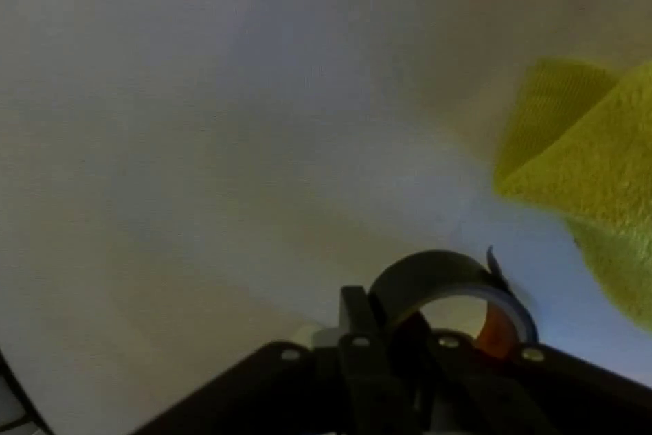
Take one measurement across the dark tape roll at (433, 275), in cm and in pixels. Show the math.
Physical size: about 4.3 cm
Opposite edges: (370, 290), (514, 296)
Apparent size = sqrt((514 - 370)^2 + (296 - 290)^2) = 144 px
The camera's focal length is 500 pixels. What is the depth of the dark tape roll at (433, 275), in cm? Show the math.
Depth = focal length * physical size / apparent size = 500 * 4.3 / 144 = 14.9 cm
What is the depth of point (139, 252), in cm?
49.1
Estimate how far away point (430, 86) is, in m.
0.27
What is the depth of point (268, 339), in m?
0.46
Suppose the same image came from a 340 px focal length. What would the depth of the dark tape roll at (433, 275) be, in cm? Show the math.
Depth = focal length * physical size / apparent size = 340 * 4.3 / 144 = 10.2 cm
